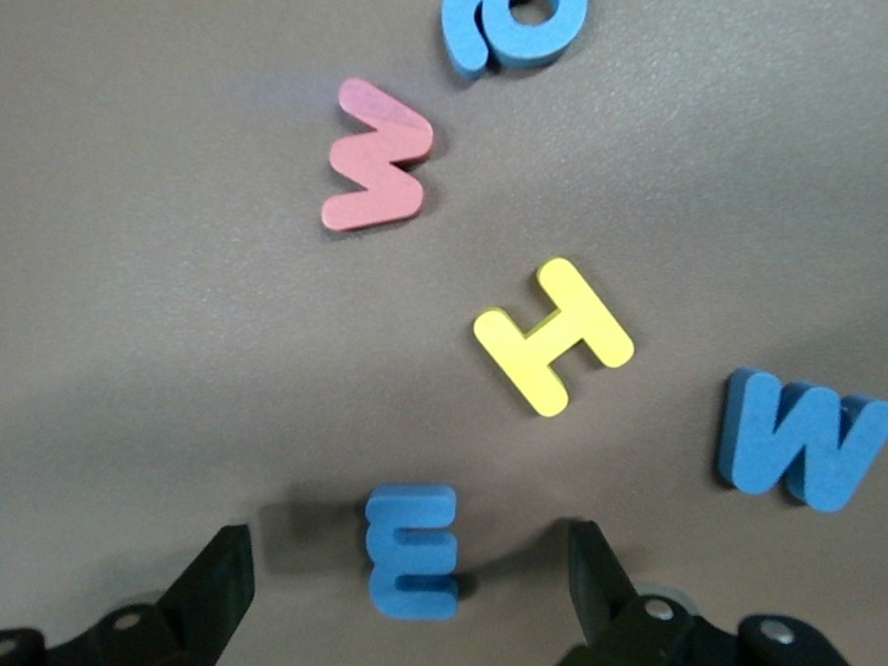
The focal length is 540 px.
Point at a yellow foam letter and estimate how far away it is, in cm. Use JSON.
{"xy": [580, 319], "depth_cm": 13.1}
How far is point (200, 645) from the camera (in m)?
0.117
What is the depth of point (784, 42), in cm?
12.7
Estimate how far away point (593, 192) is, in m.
0.134
